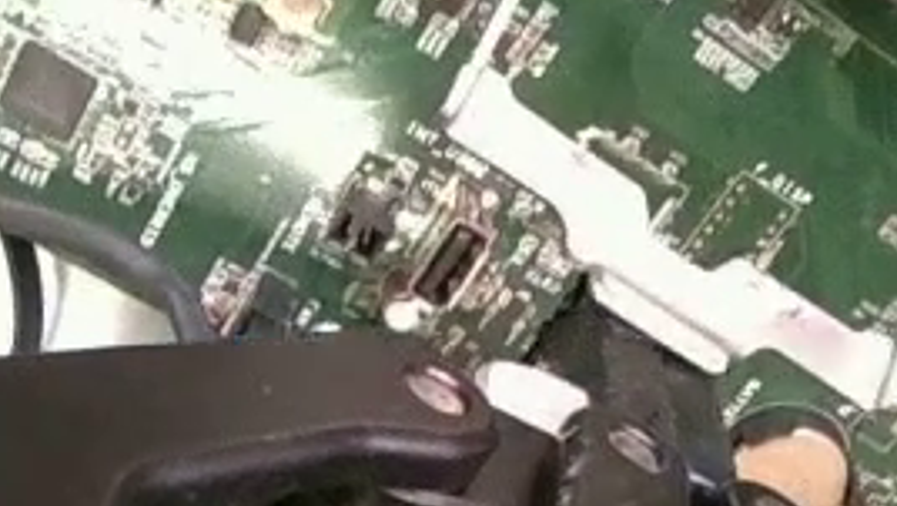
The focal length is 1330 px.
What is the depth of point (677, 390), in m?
0.153
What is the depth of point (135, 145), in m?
0.186
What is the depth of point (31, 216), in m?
0.183
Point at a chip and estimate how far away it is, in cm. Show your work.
Pixel: (48, 92)
Opposite edges: (7, 74), (84, 113)
Span in the image = sqrt((84 - 7)^2 + (113 - 74)^2) = 86 px
Physical span: about 1.1 cm
Distance from the camera = focal length * physical span / span in the image = 1330 * 1.1 / 86 = 17.0 cm
